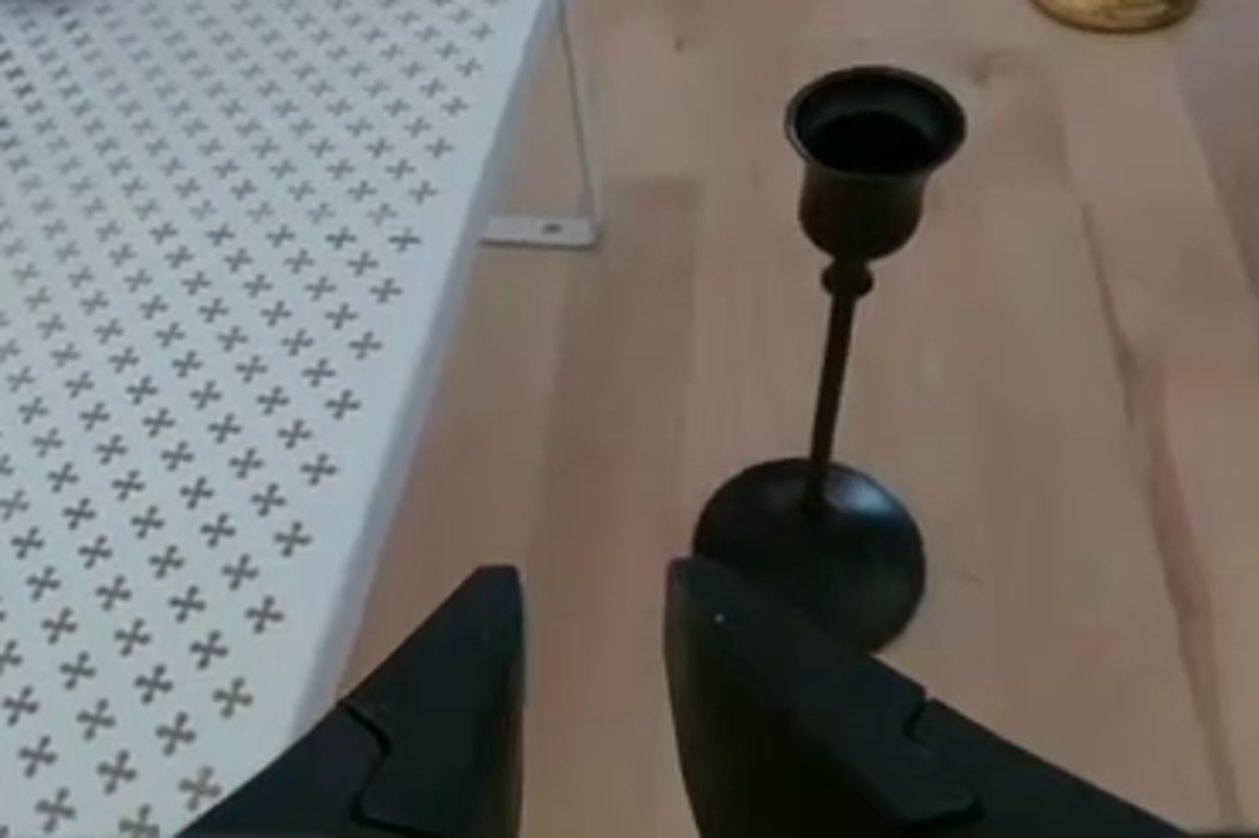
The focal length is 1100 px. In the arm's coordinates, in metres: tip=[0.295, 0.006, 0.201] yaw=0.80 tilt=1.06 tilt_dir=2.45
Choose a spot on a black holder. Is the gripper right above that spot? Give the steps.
Black holder: at (805, 527)
Where the gripper would land: below the image
Offset right in the image: about 0.062 m
Offset up in the image: about 0.131 m
Image right, in the arm's axes = (cos(yaw), sin(yaw)) = (cos(0.80), sin(0.80)) = (0.697, 0.717)
Image up, in the arm's axes = (-sin(yaw), cos(yaw)) = (-0.717, 0.697)
Move = offset right * image right + offset up * image up = 0.062 * (0.697, 0.717) + 0.131 * (-0.717, 0.697) = (-0.051, 0.136) m
Target = tip + move = (0.295, 0.006) + (-0.051, 0.136) = (0.244, 0.142) m
Length of the move = sqrt((-0.051)^2 + 0.136^2) = 0.145 m
Lined up (within 0.02 m)? 0.145 >= 0.02, so no
